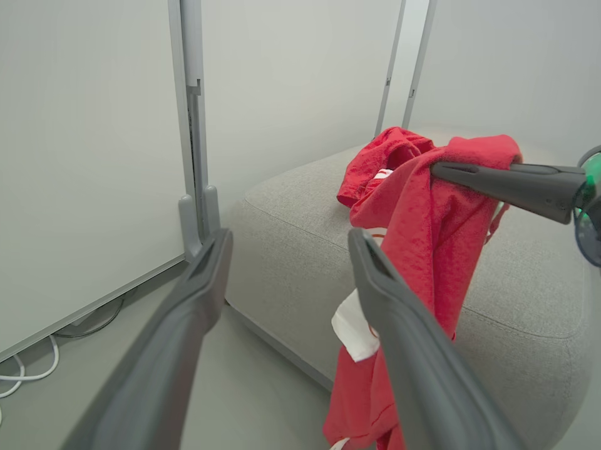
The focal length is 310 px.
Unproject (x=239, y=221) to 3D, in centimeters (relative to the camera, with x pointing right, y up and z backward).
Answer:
(-10.7, 0.6, -53.5)

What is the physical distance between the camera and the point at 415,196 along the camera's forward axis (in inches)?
7.92

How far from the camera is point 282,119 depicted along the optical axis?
0.935 meters

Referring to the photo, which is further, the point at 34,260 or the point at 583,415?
the point at 583,415

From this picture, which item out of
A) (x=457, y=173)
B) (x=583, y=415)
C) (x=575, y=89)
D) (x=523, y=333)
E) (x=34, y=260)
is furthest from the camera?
(x=575, y=89)

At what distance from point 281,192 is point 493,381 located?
389mm

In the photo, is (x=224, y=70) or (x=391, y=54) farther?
(x=391, y=54)

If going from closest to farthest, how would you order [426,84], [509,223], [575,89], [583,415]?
[509,223]
[583,415]
[575,89]
[426,84]

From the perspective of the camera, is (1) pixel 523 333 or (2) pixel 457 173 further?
(1) pixel 523 333

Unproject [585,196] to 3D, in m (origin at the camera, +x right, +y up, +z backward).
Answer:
(0.150, 0.015, -0.155)

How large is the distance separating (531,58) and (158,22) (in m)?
1.215

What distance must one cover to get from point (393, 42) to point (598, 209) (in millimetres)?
1460

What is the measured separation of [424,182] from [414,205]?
1.6 centimetres

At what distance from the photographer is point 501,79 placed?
112.3cm

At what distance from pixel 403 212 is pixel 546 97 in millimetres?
1269

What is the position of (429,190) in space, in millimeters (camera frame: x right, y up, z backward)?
(84, 23, -201)

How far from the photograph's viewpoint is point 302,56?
89.5 cm

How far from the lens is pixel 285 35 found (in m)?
0.807

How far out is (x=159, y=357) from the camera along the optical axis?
0.063m

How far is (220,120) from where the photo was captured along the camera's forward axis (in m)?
0.744

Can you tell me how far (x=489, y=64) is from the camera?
1130 mm

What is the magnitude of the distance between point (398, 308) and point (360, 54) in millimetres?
1296

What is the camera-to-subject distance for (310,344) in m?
0.487
